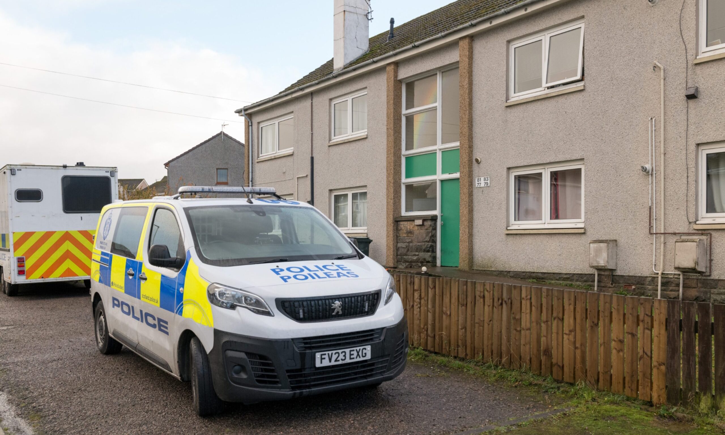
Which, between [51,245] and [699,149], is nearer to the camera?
[699,149]

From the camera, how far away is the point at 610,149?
11.3 metres

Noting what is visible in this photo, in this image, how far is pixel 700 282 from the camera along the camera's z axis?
998 centimetres

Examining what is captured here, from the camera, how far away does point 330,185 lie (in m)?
18.7

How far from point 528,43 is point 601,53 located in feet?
6.11

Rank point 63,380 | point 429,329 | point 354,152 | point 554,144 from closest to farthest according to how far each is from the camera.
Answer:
point 63,380 → point 429,329 → point 554,144 → point 354,152

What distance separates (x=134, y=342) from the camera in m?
6.25

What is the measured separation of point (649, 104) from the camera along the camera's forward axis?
10742mm

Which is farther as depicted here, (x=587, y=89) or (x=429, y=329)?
(x=587, y=89)

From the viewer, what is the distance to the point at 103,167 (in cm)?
1398

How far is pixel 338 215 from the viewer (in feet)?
61.7

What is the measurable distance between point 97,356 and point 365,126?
1169 cm

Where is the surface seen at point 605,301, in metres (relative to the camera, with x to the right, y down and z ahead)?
(2.19, 0.76, 5.48)

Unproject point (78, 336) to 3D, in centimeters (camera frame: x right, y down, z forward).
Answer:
(-406, 169, 868)

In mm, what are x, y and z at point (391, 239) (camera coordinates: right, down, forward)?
(772, 585, 16016)

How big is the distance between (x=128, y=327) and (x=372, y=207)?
11.0m

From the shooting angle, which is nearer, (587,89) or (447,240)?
(587,89)

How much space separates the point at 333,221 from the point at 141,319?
13.0 m

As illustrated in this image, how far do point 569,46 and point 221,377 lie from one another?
407 inches

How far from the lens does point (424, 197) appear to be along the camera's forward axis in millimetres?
15859

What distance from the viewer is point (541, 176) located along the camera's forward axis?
12.9 metres

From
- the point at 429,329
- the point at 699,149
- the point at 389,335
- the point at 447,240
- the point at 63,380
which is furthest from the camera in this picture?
the point at 447,240

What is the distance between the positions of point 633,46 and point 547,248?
4.11 meters
